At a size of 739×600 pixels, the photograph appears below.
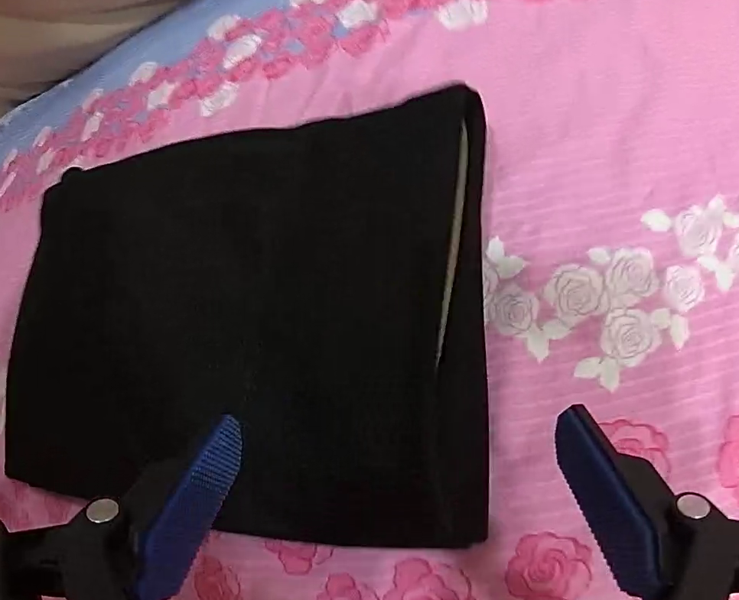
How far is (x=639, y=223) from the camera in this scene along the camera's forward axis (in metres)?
0.18

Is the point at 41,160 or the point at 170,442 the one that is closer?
the point at 170,442

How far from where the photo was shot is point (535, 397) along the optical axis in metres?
0.17

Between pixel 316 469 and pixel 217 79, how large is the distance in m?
0.30

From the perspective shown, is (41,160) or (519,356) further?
(41,160)

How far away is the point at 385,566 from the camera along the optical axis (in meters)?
0.17

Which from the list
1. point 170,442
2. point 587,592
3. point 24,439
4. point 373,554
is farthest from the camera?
point 24,439

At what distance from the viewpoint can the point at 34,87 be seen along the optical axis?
1.667ft

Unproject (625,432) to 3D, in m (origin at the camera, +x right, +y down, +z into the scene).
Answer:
(0.096, 0.052, 0.155)

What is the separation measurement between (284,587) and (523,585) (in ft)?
0.33

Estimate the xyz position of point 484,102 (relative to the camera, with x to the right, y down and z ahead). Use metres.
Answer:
(0.061, -0.106, 0.232)

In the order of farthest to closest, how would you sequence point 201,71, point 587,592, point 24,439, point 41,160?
point 41,160, point 201,71, point 24,439, point 587,592

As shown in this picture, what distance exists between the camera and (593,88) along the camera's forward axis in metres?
0.21

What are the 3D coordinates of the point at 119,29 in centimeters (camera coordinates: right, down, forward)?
(-29.6, -31.0, 42.4)

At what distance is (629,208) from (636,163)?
0.03 m

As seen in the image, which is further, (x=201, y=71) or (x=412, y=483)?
(x=201, y=71)

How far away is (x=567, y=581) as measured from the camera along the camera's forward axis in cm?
14.1

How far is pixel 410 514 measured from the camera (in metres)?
0.16

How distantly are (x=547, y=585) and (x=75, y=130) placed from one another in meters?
0.55

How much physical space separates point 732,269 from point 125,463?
0.999 ft

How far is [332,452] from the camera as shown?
0.18 metres

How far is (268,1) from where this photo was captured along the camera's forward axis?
0.35 m

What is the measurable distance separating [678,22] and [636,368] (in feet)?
0.72
